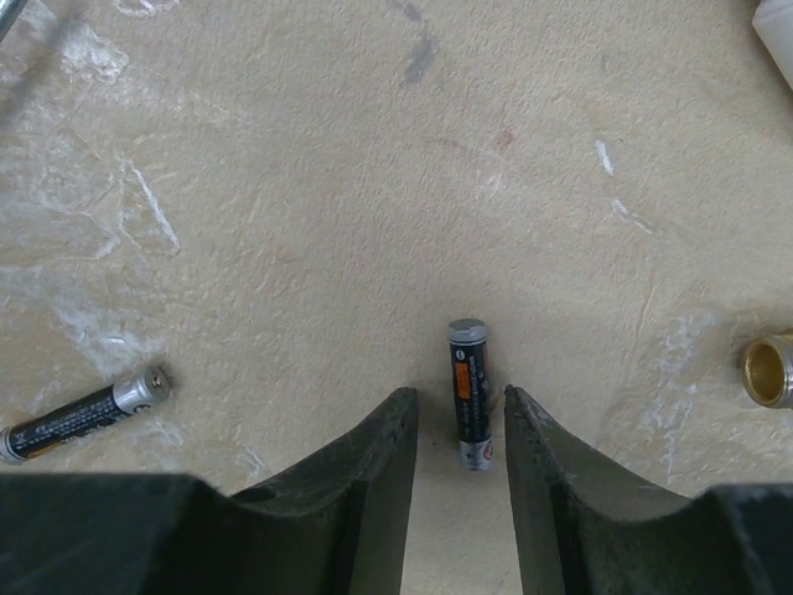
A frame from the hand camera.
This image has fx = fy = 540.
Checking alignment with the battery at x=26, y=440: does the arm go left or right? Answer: Left!
